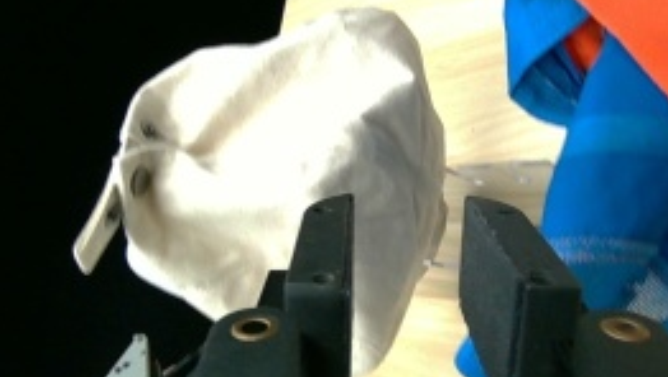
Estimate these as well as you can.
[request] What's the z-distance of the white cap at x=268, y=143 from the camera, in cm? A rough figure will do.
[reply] 25 centimetres.
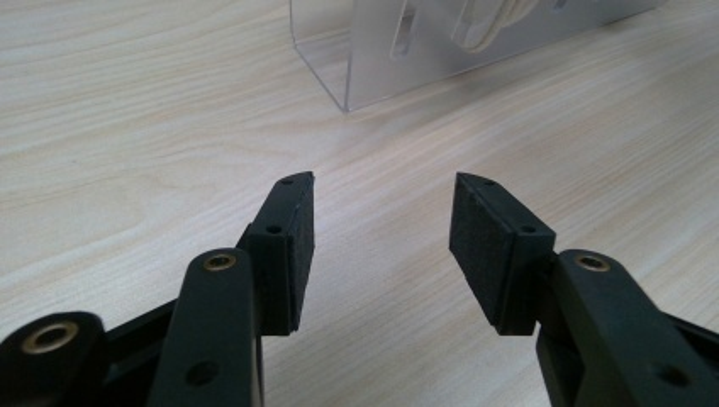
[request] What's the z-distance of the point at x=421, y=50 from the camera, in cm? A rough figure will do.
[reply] 19 centimetres.
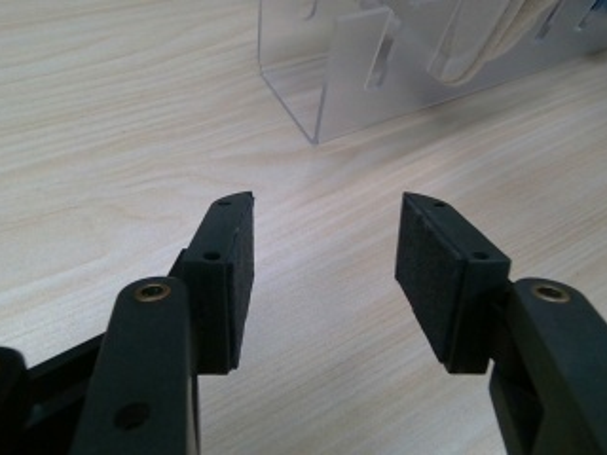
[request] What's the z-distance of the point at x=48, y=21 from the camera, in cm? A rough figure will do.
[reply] 25 centimetres.
